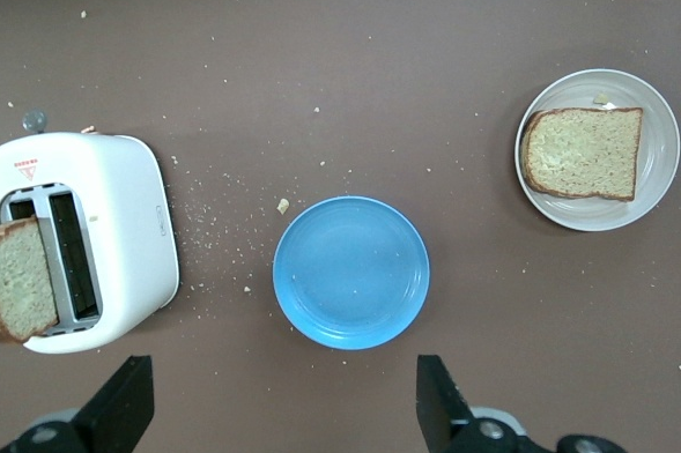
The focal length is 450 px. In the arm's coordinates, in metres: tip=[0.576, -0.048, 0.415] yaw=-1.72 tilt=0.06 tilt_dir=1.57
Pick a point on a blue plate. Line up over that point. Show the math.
Blue plate: pixel (350, 268)
Where the gripper would land: (326, 213)
Offset right in the picture ≈ 0.031 m
Offset up in the picture ≈ -0.073 m
Picture right, in the arm's axes = (cos(yaw), sin(yaw)) = (cos(-1.72), sin(-1.72)) = (-0.149, -0.989)
Picture up, in the arm's axes = (-sin(yaw), cos(yaw)) = (0.989, -0.149)
Move = offset right · picture right + offset up · picture up = 0.031 · (-0.149, -0.989) + (-0.073) · (0.989, -0.149) = (-0.077, -0.020) m
Goal = tip + move = (0.576, -0.048) + (-0.077, -0.020) = (0.499, -0.068) m
Distance to move = √((-0.077)² + (-0.020)²) = 0.080 m
Lined up already (within 0.02 m)? 0.080 ≥ 0.02, so no
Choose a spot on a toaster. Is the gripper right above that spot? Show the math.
Toaster: pixel (94, 190)
Where the gripper would land: (326, 213)
Offset right in the picture ≈ -0.219 m
Offset up in the picture ≈ 0.045 m
Picture right, in the arm's axes = (cos(yaw), sin(yaw)) = (cos(-1.72), sin(-1.72)) = (-0.149, -0.989)
Picture up, in the arm's axes = (-sin(yaw), cos(yaw)) = (0.989, -0.149)
Move = offset right · picture right + offset up · picture up = -0.219 · (-0.149, -0.989) + 0.045 · (0.989, -0.149) = (0.077, 0.210) m
Goal = tip + move = (0.576, -0.048) + (0.077, 0.210) = (0.653, 0.162) m
Distance to move = √(0.077² + 0.210²) = 0.224 m
Lined up (within 0.02 m)? 0.224 ≥ 0.02, so no
